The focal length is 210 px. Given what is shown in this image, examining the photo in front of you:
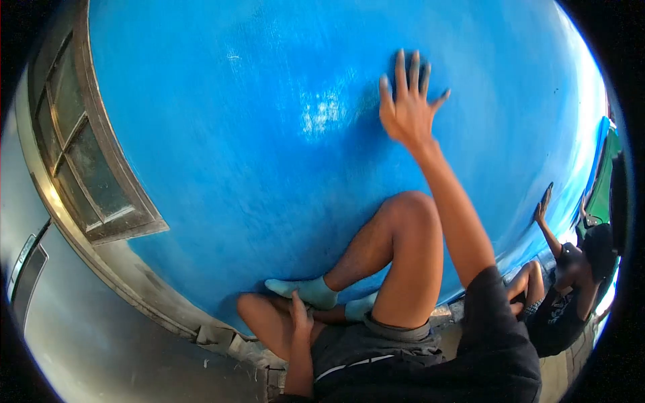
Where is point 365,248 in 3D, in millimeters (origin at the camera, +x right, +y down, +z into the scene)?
(126, 104, 463)

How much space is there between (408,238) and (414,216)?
0.141 feet

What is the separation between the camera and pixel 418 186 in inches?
16.47

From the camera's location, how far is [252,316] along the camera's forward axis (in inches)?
22.87

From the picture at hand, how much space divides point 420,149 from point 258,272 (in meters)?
0.558

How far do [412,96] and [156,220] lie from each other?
703 millimetres

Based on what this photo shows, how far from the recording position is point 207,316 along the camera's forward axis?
90.1 centimetres

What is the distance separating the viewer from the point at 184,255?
580mm

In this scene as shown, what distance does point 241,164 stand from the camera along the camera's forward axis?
1.289 ft

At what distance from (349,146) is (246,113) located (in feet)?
0.657

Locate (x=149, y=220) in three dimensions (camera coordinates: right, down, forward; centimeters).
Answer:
(-49.7, 5.3, 49.1)

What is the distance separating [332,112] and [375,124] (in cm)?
8.3

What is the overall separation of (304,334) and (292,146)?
0.462m

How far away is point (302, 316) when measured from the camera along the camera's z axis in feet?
1.640

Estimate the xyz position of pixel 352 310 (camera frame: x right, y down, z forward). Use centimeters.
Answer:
(12.5, 32.4, 55.5)

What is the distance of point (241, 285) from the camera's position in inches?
26.28

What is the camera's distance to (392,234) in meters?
0.399

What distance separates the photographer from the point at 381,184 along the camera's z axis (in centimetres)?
42.4
